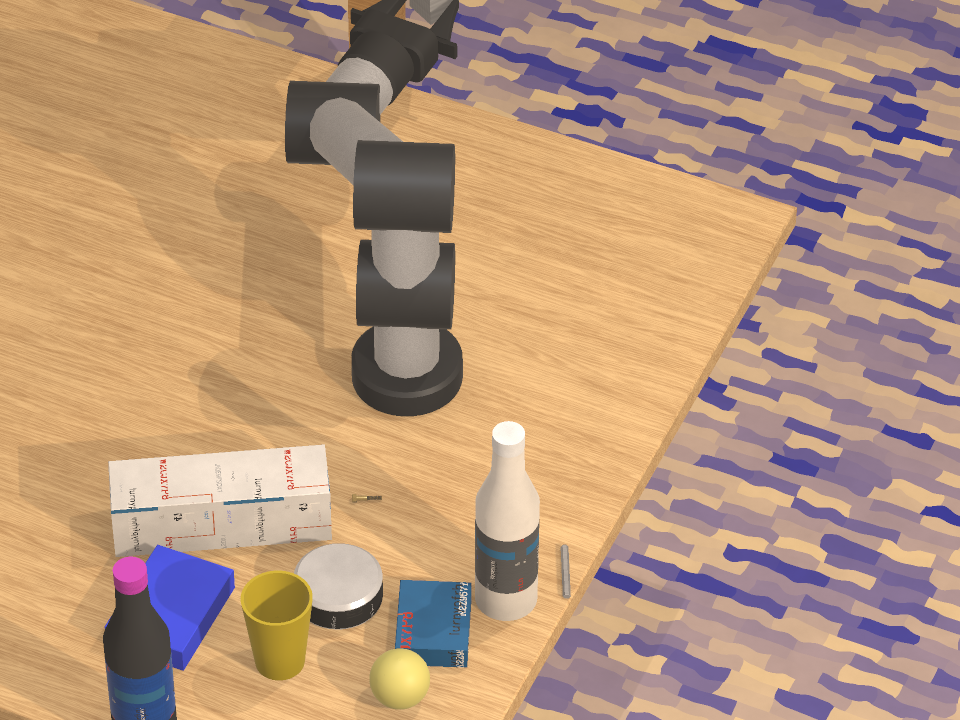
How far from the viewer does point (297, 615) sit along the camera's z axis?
136.43 inches

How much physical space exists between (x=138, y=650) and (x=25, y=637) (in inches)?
9.43

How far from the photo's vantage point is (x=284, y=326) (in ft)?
12.444

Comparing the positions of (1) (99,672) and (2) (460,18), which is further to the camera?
(2) (460,18)

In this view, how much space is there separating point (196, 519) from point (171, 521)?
2.4 cm

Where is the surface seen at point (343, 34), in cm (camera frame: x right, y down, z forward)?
(-19.4, -46.3, 525.1)

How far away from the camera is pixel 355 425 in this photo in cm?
369.7

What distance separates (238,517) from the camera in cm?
355.2

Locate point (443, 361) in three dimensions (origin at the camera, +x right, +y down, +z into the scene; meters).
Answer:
(-0.037, 0.002, 3.711)

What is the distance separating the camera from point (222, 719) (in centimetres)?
343.7

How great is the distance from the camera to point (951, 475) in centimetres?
466.9

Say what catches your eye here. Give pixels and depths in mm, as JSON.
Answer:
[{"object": "bottle", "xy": [137, 650], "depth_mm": 3300}]

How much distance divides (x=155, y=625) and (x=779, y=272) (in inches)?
70.64

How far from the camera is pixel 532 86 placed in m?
5.176

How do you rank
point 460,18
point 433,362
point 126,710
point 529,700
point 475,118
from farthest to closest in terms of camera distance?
point 460,18, point 529,700, point 475,118, point 433,362, point 126,710

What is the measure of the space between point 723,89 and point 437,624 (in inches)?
72.58

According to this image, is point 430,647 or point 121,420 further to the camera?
point 121,420

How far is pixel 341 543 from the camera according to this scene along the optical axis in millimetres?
3546
